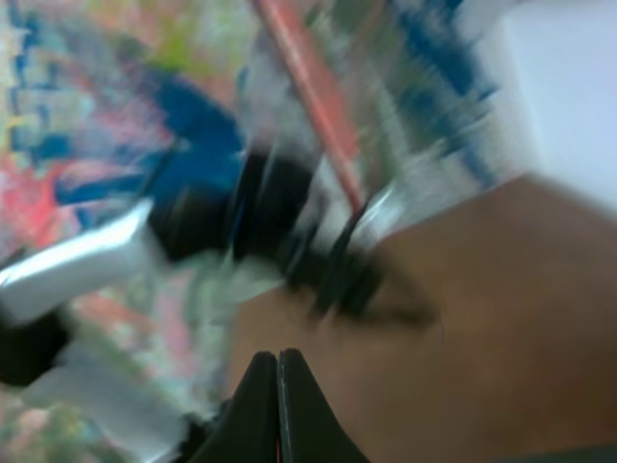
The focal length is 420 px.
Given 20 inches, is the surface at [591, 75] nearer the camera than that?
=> No.
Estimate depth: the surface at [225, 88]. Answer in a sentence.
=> The picture puts the surface at [225, 88] at a depth of 35.2 inches.
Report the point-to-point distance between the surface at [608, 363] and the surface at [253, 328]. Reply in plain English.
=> Straight-line distance, the surface at [608, 363] to the surface at [253, 328]: 26.6 inches.
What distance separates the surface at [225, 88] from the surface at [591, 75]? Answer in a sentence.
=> The distance of the surface at [225, 88] from the surface at [591, 75] is about 26.2 inches.
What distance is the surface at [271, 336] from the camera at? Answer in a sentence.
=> The surface at [271, 336] lies at roughly 37.1 inches from the camera.
